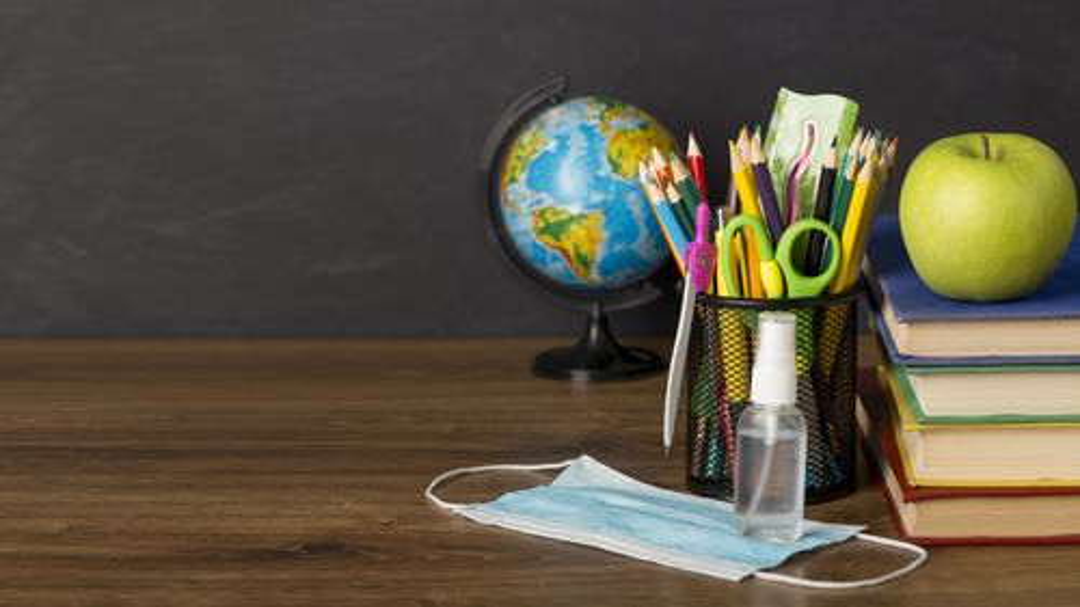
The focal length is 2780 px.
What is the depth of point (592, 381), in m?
1.671
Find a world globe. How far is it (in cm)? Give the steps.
Pixel: (577, 214)
Edge pixels: (551, 81), (610, 379)
Apparent span = sqrt((610 - 551)**2 + (379 - 81)**2) = 304 px
Physical span ~ 18.1 cm
Distance = focal length * physical span / apparent span = 2780 * 18.1 / 304 = 165.5 cm
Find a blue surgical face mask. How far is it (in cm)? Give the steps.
Pixel: (651, 525)
Edge pixels: (430, 487), (919, 564)
Apparent span = sqrt((919 - 430)**2 + (564 - 487)**2) = 495 px
Physical span ~ 24.0 cm
Distance = focal length * physical span / apparent span = 2780 * 24.0 / 495 = 134.8 cm
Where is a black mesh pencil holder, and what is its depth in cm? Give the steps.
Pixel: (733, 387)
Edge pixels: (707, 493), (860, 284)
Apparent span = sqrt((860 - 707)**2 + (493 - 284)**2) = 259 px
Physical span ~ 13.0 cm
Distance = focal length * physical span / apparent span = 2780 * 13.0 / 259 = 139.5 cm
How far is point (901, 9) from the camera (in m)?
1.777
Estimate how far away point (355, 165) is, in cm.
179.4
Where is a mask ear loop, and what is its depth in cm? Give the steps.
Pixel: (854, 582)
Edge pixels: (754, 575), (927, 554)
Apparent span = sqrt((927 - 754)**2 + (575 - 554)**2) = 174 px
Physical span ~ 8.2 cm
Distance = focal length * physical span / apparent span = 2780 * 8.2 / 174 = 131.0 cm
